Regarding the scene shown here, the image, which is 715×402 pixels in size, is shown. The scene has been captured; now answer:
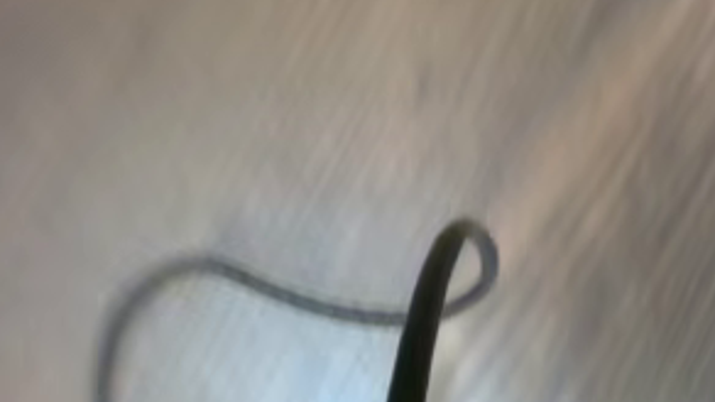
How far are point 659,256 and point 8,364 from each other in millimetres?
307

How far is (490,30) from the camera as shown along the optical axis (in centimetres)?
37.1

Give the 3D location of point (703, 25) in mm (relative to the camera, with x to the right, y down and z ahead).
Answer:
(161, -81, 358)

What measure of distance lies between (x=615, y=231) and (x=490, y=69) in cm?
9.4

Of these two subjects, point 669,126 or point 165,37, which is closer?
point 669,126

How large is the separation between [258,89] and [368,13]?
6.4 cm

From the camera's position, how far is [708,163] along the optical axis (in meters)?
0.351

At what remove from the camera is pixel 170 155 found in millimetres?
385

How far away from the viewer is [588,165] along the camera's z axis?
0.358 meters

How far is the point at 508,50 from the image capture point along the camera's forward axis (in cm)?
36.9

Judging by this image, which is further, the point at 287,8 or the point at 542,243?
the point at 287,8

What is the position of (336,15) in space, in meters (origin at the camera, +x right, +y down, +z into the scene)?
(-0.009, -0.089, 0.382)

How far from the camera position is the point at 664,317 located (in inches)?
13.60

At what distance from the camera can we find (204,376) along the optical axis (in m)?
0.371

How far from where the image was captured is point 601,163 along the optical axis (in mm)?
357

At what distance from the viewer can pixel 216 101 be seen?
1.265 ft

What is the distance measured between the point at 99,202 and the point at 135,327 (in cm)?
6.2

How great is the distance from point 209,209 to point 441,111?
0.389 ft

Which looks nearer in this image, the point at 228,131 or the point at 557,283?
the point at 557,283

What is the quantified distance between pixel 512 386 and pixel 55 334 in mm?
215

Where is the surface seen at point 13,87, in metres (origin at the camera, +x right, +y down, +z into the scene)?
(-0.168, -0.056, 0.400)
